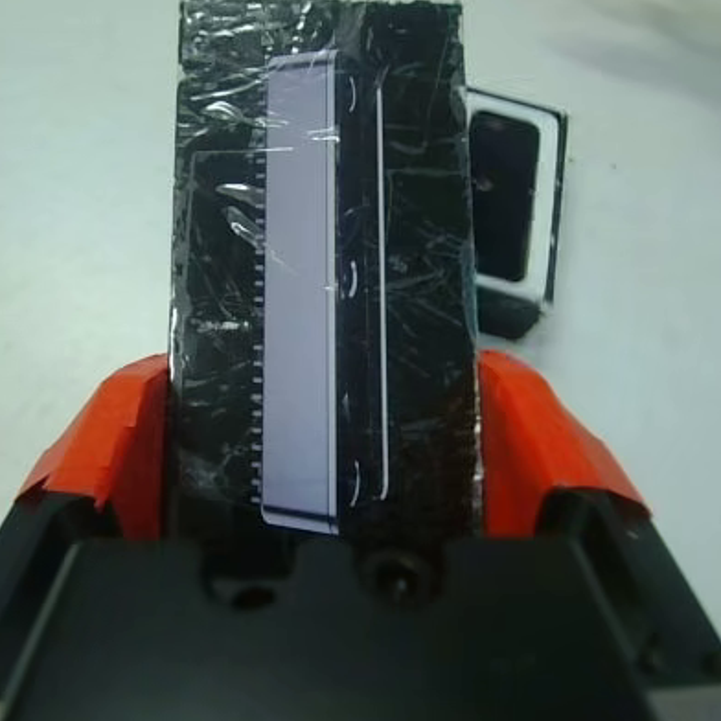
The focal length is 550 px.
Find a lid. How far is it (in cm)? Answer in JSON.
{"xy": [324, 232], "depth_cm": 11.5}
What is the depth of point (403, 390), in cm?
10.9
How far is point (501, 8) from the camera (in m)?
0.310
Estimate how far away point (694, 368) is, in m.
0.204
